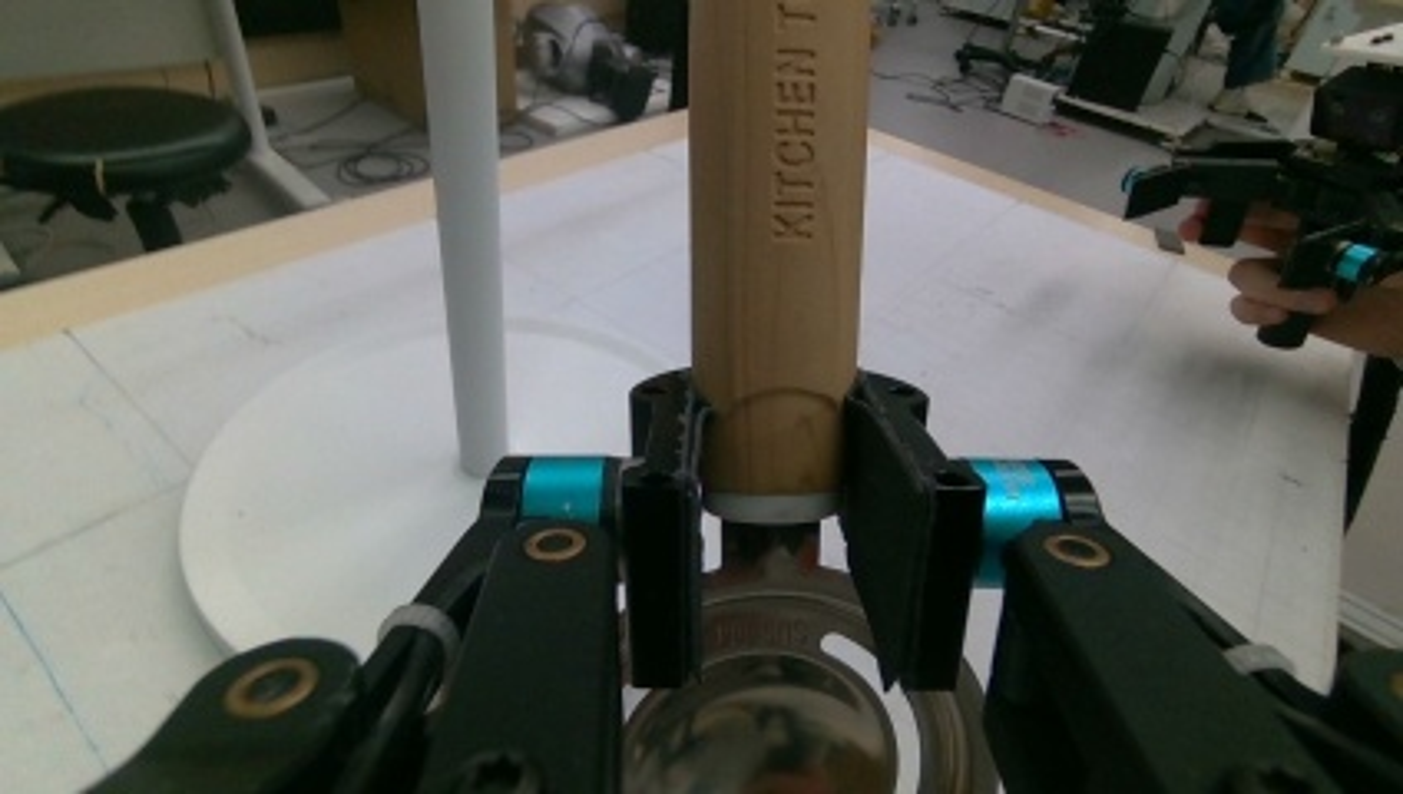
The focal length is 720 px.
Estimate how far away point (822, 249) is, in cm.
9.3
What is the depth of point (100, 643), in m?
0.222
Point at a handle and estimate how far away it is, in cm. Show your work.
Location: (772, 249)
Edges: (693, 263), (861, 263)
Size in the image = 861 − 693 = 168 px
True size ≈ 2.3 cm
Depth = focal length × true size ÷ size in the image = 720 × 2.3 ÷ 168 = 9.9 cm
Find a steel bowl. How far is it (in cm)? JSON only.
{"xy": [779, 709], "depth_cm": 9.0}
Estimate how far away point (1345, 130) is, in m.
0.360
